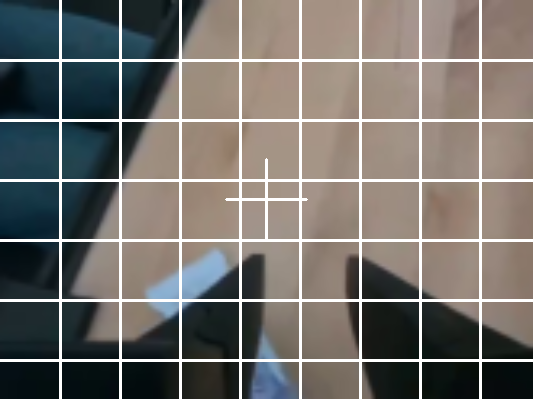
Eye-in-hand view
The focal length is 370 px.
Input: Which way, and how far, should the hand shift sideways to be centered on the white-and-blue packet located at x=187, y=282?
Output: Left: 0.050 metres.
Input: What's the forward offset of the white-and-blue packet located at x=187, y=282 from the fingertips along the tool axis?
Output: About 0.045 metres.
